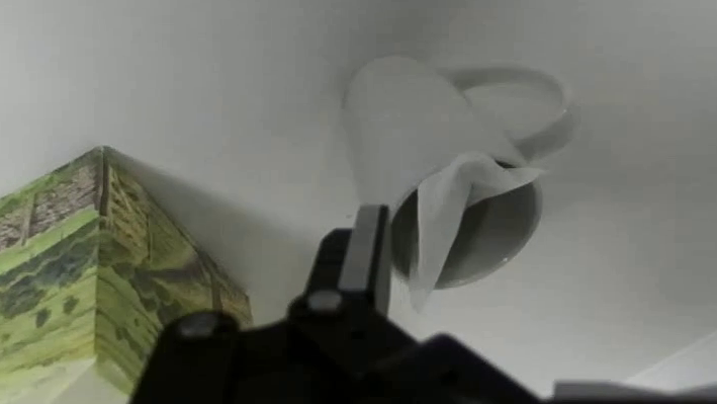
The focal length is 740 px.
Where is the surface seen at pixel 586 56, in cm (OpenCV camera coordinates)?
(12.2, -7.8, 38.2)

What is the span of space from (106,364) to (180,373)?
0.501 ft

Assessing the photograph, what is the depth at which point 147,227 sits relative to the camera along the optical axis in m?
0.330

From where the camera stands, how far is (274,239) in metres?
0.402

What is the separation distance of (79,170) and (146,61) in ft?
0.177

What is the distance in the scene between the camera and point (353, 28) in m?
0.332

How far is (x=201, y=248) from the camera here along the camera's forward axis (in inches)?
15.33

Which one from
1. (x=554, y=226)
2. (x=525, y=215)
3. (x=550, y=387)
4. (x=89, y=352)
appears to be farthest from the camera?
(x=550, y=387)

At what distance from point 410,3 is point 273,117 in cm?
8.3

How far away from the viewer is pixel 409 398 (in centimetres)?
9.2

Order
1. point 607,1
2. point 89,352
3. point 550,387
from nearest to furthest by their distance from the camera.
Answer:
1. point 89,352
2. point 607,1
3. point 550,387

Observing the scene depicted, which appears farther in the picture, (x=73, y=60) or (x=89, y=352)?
(x=73, y=60)

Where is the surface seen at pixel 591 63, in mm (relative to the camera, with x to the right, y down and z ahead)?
(126, -75, 386)

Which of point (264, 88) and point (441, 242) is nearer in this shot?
point (441, 242)

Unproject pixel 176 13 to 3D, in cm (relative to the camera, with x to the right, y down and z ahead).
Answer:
(-7.3, -7.7, 30.7)

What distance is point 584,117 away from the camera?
41.1 cm

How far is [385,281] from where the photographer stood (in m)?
0.141

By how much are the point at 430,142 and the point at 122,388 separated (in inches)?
5.02

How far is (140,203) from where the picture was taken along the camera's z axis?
33.9 cm

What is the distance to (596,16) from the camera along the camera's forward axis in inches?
14.42

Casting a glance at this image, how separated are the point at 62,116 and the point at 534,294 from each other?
1.055ft

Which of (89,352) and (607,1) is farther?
(607,1)

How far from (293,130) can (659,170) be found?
0.248 meters
